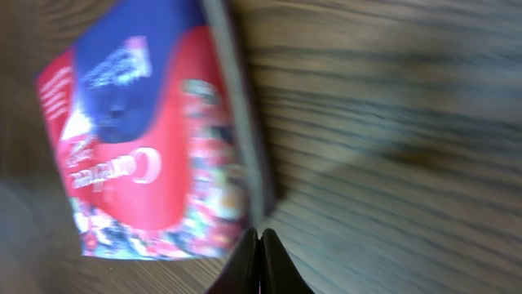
Say whether the packet is less than 4 inches from the pincer tips.
1: No
2: Yes
Answer:
2
